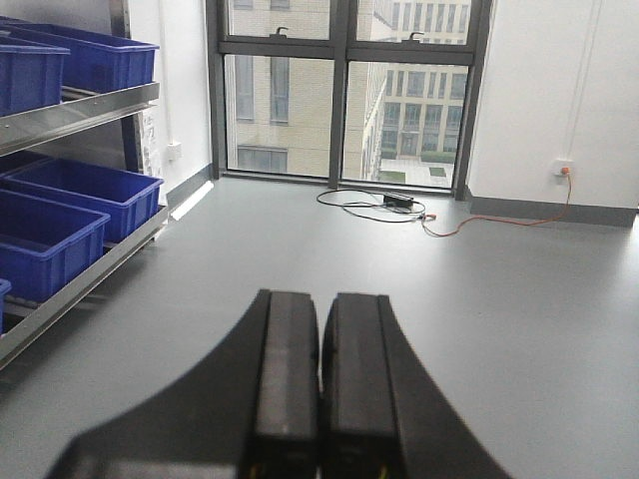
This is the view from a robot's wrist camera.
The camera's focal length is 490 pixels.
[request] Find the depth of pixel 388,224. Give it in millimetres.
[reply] I'd estimate 2663 mm.
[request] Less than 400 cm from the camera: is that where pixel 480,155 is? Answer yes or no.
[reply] Yes.
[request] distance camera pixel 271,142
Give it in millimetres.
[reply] That's 3304 mm.
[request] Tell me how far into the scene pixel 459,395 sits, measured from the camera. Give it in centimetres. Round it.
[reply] 142 cm from the camera.
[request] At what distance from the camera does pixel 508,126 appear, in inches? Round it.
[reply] 109 in or so.
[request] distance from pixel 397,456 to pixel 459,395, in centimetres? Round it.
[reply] The distance is about 148 cm.
